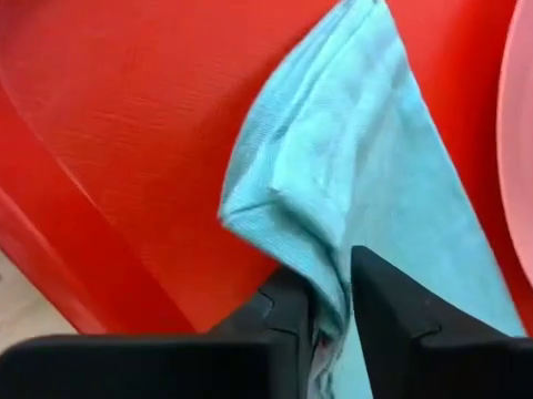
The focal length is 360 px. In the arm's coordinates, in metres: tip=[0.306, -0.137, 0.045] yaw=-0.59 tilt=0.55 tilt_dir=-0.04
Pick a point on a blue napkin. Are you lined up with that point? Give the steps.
Blue napkin: pixel (341, 178)
Going straight down, the gripper lands at: (281, 242)
Offset right in the picture ≈ 0.004 m
Offset up in the picture ≈ 0.027 m
Picture right, in the arm's axes = (cos(yaw), sin(yaw)) = (cos(-0.59), sin(-0.59)) = (0.831, -0.556)
Picture up, in the arm's axes = (-sin(yaw), cos(yaw)) = (0.556, 0.831)
Move = offset right × picture right + offset up × picture up = 0.004 × (0.831, -0.556) + 0.027 × (0.556, 0.831) = (0.018, 0.020) m
Target = tip + move = (0.306, -0.137) + (0.018, 0.020) = (0.324, -0.117) m
Distance to move = √(0.018² + 0.020²) = 0.027 m
Lined up (within 0.02 m)? 0.027 ≥ 0.02, so no
